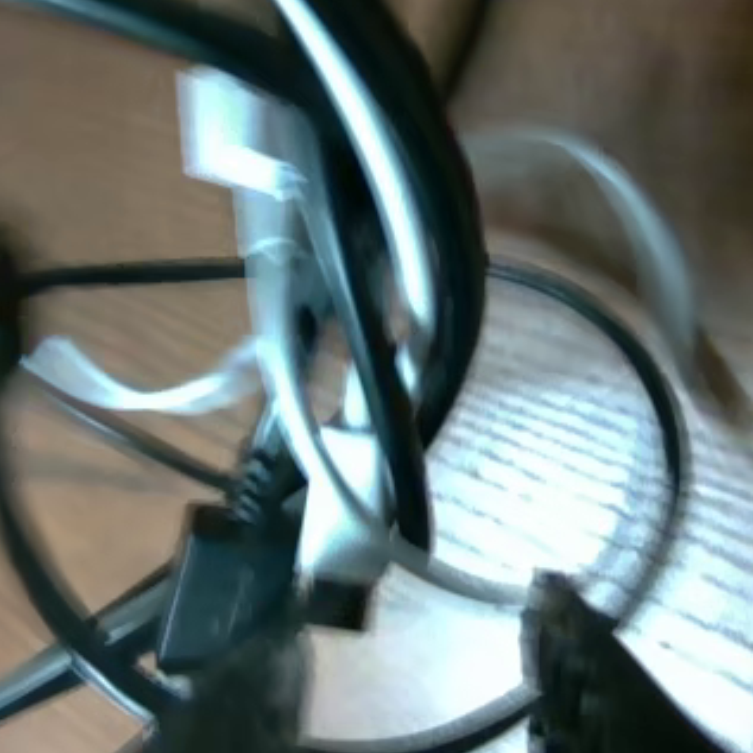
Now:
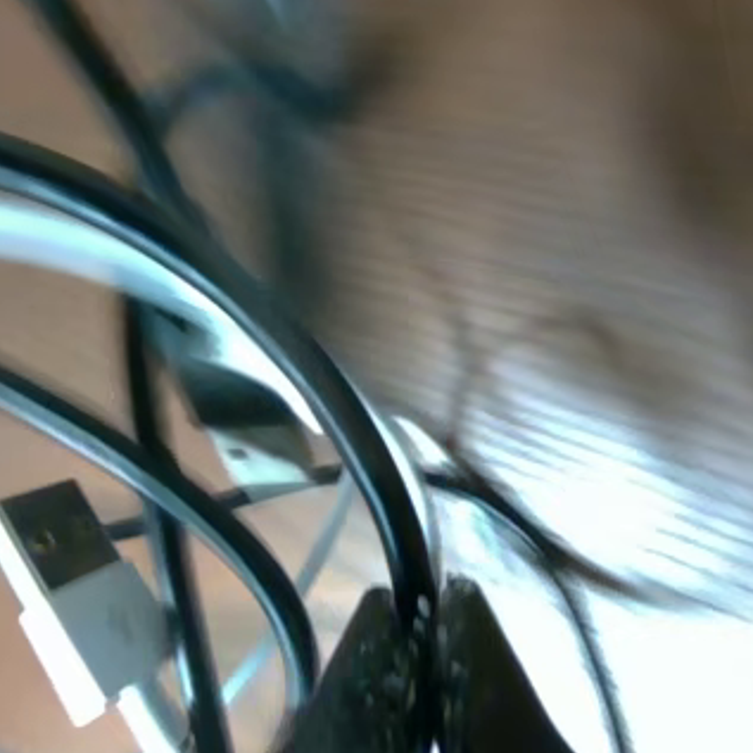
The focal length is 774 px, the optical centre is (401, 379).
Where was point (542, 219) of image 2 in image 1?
hidden
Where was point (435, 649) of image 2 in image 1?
on the gripper
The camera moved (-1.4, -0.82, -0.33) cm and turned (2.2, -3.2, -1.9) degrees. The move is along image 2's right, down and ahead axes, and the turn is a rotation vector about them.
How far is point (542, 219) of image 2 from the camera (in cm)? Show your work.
Match in image 1: hidden, so can't triangulate
Depth by eye ~ 16.9 cm
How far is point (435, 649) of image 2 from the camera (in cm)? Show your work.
Match in image 1: it moves with the camera, so can't triangulate
Depth by eye ~ 8.0 cm
